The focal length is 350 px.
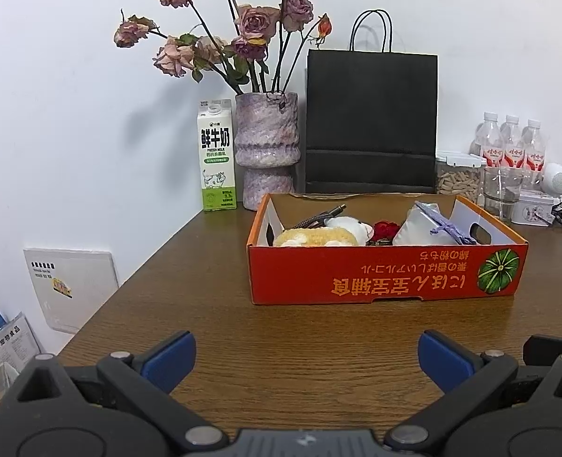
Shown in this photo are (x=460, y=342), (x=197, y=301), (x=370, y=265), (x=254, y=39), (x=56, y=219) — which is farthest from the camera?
(x=56, y=219)

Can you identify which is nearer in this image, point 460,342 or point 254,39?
point 460,342

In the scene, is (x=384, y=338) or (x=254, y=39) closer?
(x=384, y=338)

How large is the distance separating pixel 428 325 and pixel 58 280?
1.16 meters

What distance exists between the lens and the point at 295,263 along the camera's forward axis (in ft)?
1.19

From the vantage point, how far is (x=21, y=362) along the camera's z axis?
3.541ft

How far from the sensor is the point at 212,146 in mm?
709

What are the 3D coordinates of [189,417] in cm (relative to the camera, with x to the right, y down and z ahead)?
(-2.0, 3.9, 6.4)

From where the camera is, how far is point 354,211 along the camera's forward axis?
0.58 meters

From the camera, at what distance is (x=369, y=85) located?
2.023 feet

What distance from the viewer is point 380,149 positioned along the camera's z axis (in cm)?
65.0

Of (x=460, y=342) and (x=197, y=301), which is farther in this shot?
(x=197, y=301)

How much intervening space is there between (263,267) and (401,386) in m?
0.18

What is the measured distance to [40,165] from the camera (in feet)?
2.96

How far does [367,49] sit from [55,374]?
790 millimetres

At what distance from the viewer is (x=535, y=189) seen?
2.201ft

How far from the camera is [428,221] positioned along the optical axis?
41.6cm

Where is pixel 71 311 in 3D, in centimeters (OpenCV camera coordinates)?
(-74.8, 27.8, 105.8)

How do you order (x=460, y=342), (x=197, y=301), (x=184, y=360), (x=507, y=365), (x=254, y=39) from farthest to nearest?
(x=254, y=39)
(x=197, y=301)
(x=460, y=342)
(x=184, y=360)
(x=507, y=365)

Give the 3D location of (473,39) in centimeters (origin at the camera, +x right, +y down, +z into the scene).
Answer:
(42.8, -44.2, 63.1)

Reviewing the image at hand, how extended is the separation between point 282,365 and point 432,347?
195mm

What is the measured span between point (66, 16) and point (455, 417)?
116.1 cm

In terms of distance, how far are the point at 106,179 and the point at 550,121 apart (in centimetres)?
117.8
